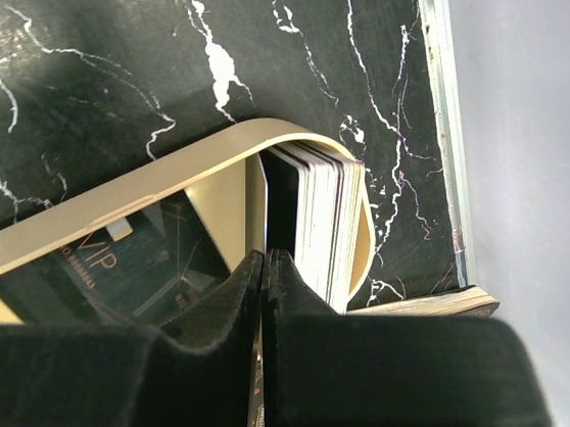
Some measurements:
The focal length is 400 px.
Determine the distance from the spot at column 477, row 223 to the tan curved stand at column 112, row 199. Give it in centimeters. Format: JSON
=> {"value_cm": 30}
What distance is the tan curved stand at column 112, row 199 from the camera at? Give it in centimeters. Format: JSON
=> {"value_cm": 15}
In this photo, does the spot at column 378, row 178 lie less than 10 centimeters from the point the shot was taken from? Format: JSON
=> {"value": false}
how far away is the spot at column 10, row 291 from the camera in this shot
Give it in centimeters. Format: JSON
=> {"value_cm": 17}
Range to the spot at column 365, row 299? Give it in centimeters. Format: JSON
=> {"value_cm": 28}
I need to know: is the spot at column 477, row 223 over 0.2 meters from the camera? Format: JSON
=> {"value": true}
